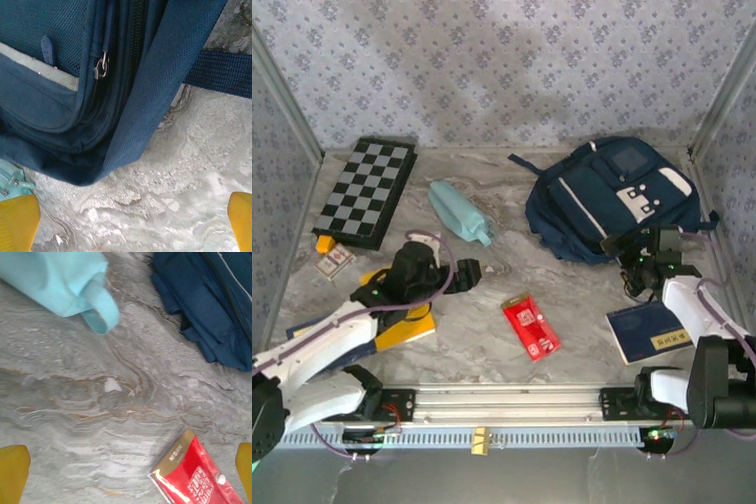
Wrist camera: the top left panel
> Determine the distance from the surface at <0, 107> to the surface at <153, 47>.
21.3 cm
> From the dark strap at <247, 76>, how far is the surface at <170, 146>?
7.3 cm
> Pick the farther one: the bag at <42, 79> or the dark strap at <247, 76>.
The bag
